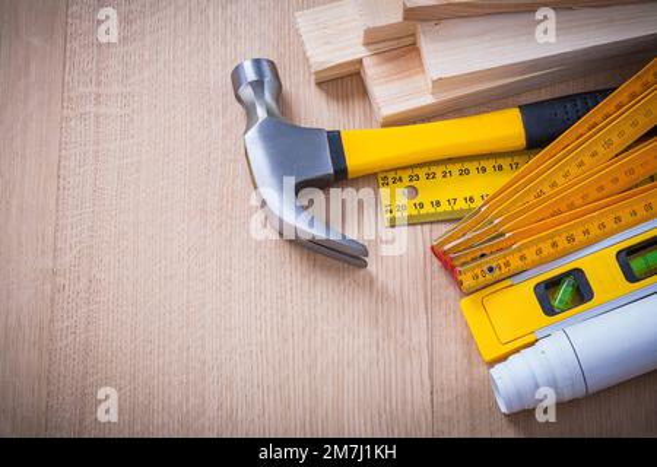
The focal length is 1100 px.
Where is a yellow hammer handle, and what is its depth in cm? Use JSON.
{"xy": [432, 142], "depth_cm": 64.7}
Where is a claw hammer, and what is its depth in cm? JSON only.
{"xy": [371, 149], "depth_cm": 64.8}
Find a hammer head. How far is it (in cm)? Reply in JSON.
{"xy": [288, 162], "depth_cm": 64.2}
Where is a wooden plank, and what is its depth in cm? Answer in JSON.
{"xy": [421, 102], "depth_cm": 65.2}
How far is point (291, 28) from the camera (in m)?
0.692
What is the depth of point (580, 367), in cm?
61.3
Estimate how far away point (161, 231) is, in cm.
66.3
